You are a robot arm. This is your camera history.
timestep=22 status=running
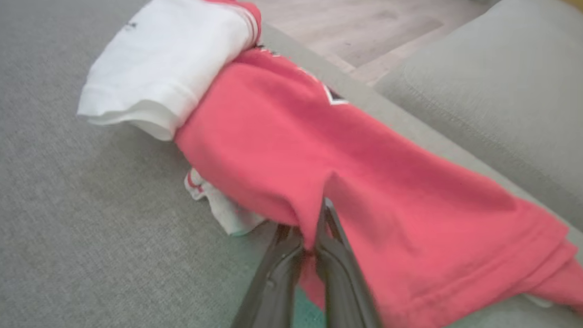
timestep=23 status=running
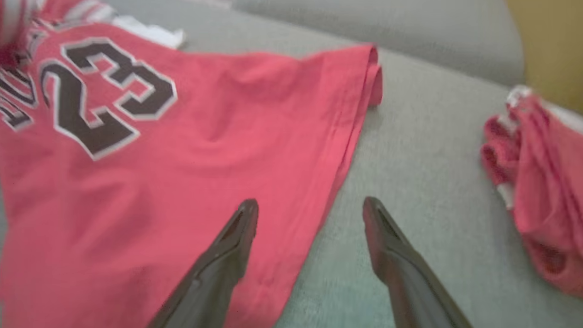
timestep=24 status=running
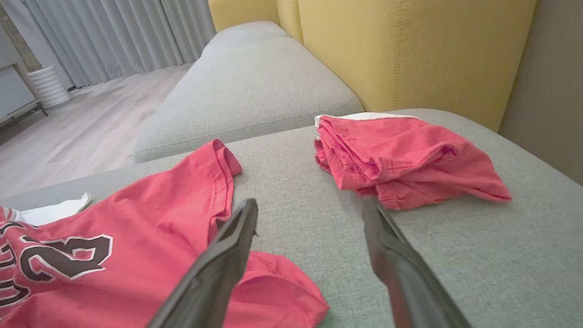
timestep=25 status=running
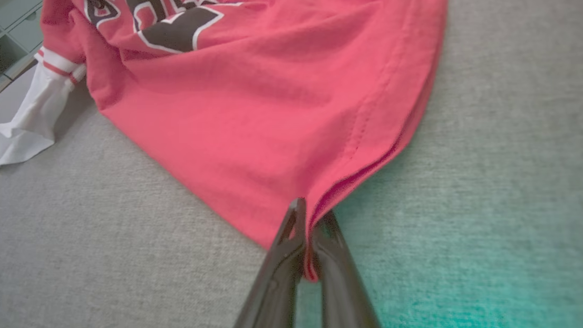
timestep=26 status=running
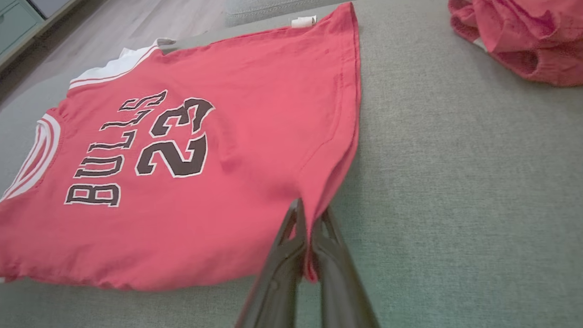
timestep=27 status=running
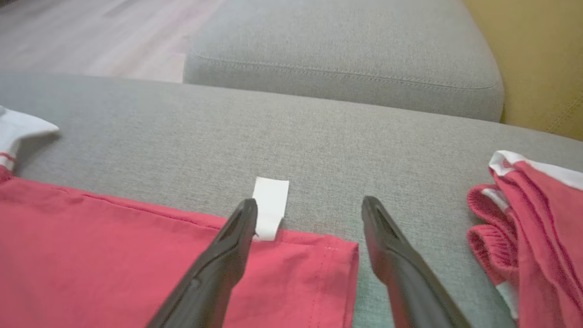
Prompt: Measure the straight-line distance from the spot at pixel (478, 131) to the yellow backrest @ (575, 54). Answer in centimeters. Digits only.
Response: 20.7

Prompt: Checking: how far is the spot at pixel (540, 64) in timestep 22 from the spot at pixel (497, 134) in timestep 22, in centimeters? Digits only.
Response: 32.2

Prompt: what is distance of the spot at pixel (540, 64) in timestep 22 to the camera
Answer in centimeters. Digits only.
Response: 50.9

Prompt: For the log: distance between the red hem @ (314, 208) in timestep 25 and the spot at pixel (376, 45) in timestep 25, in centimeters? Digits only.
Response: 8.2

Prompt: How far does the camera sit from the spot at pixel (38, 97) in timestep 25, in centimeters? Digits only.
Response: 18.3

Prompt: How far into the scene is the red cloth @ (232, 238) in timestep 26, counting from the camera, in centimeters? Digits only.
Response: 17.1

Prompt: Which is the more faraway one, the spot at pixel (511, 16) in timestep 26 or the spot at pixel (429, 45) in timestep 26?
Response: spot at pixel (429, 45) in timestep 26

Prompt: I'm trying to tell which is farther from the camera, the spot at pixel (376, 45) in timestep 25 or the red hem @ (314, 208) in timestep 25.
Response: spot at pixel (376, 45) in timestep 25

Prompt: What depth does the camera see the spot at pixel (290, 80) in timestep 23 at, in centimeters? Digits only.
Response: 21.7

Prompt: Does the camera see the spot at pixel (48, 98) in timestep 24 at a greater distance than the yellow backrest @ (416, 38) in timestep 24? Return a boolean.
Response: True

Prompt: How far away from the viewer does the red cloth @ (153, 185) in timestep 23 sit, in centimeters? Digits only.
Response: 16.6

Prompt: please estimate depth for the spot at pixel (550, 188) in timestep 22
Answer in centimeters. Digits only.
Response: 32.0

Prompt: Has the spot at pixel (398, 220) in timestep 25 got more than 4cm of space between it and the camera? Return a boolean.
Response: True

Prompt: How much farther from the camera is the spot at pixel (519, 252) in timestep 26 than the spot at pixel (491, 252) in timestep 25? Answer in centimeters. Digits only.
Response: 6.9

